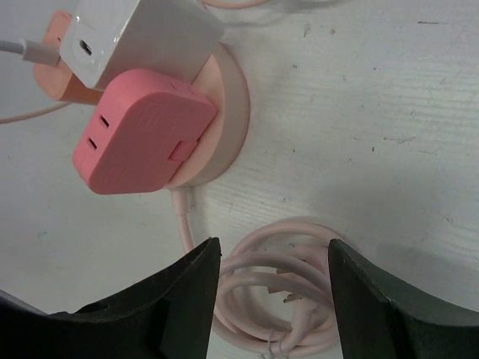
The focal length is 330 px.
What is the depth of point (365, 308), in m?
0.089
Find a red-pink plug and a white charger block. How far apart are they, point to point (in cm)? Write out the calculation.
Red-pink plug: at (150, 118), depth ~ 14.6 cm
White charger block: at (167, 37), depth ~ 14.8 cm
Gap across the image ~ 3.8 cm
Depth gap = 14.8 - 14.6 = 0.2 cm
Distance = sqrt(gap across the image**2 + depth gap**2) = sqrt(3.8**2 + 0.2**2) = 3.8 cm
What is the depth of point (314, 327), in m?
0.205
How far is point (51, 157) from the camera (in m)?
0.287
